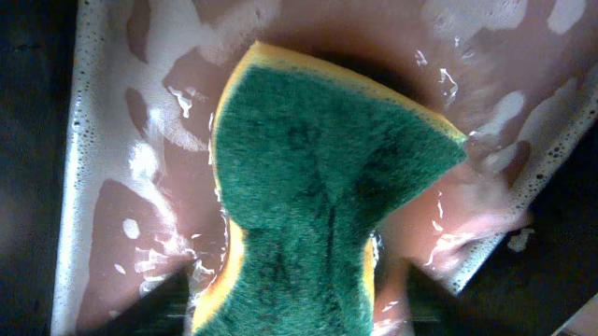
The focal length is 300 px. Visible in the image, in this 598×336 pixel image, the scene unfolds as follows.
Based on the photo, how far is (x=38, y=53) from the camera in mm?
92

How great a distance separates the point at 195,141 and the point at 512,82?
115 millimetres

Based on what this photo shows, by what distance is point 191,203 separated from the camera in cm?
12.1

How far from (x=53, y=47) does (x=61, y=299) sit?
11.3cm

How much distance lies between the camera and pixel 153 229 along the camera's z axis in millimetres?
125

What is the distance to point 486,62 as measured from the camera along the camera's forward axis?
103 millimetres

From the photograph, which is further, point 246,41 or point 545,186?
point 545,186

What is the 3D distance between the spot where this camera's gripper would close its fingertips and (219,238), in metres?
0.046

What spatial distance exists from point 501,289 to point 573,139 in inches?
2.60

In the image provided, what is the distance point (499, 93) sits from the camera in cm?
10.7

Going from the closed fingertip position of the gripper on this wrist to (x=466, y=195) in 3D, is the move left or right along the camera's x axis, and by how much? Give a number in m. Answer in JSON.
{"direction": "right", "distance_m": 0.069}

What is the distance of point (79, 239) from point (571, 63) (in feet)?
0.651

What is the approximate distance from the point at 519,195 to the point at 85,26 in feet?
0.556

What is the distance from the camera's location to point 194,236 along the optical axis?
12.7cm

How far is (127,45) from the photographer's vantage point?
96mm

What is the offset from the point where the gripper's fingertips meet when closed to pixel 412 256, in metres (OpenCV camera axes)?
(0.051, 0.005, 0.039)

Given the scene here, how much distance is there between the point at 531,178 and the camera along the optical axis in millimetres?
121

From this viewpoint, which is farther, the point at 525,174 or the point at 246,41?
the point at 525,174

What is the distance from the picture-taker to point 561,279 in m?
0.110

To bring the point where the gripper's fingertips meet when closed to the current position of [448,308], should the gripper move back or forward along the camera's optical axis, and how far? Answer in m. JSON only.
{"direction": "back", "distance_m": 0.033}

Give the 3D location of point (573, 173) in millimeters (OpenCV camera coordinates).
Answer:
(106, 2, 117)

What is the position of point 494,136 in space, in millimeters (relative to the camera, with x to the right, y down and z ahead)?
(74, -12, 114)

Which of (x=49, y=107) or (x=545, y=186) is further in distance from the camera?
(x=545, y=186)

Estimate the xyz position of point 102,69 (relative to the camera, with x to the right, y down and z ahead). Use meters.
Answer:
(-0.065, -0.033, 0.099)

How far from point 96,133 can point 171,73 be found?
3.7 cm
